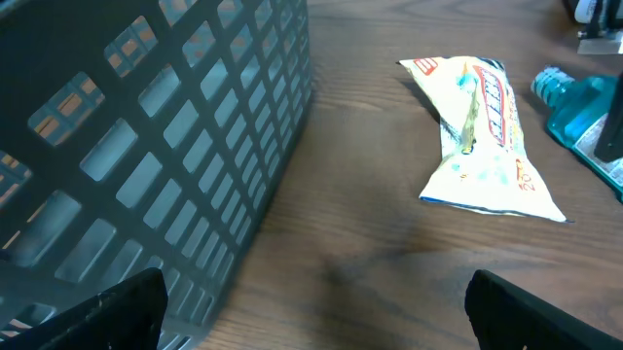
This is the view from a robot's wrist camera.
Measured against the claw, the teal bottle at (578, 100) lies right.
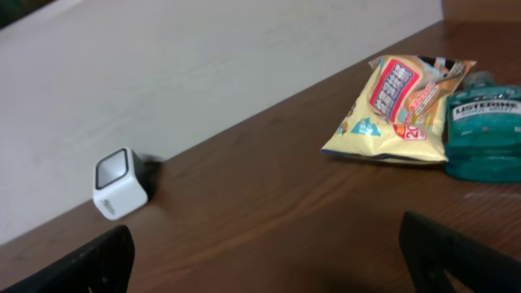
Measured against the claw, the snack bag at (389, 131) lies right.
